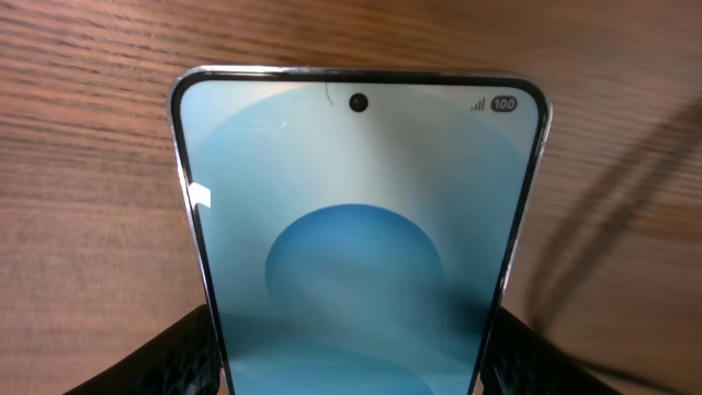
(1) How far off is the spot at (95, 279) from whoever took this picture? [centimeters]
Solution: approx. 12.0 centimeters
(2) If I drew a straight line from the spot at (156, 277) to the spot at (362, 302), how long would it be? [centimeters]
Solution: approx. 7.8 centimeters
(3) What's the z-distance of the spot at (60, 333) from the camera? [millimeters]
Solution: approx. 128 millimeters
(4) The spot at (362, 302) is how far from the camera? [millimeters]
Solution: approx. 86 millimeters
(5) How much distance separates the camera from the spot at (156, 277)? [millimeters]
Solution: approx. 122 millimeters
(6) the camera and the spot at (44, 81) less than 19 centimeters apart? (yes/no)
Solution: yes
